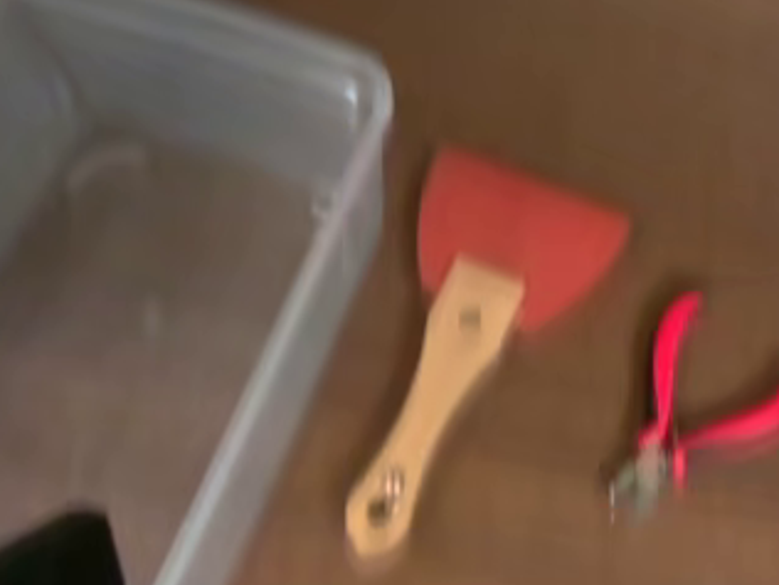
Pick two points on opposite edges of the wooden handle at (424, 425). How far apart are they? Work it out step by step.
Physical span ≈ 13.6 cm
Opposite edges: (364, 567), (492, 270)
Span in pixels = √((492 - 364)² + (567 - 270)²) = 323 px
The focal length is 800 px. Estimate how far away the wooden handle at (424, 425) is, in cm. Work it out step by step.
Distance = focal length · physical span / span in pixels = 800 · 13.6 / 323 = 33.7 cm
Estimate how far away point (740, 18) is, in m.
0.455
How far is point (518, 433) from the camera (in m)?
0.348
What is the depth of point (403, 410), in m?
0.342
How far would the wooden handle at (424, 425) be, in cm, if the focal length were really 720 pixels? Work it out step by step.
Distance = focal length · physical span / span in pixels = 720 · 13.6 / 323 = 30.3 cm
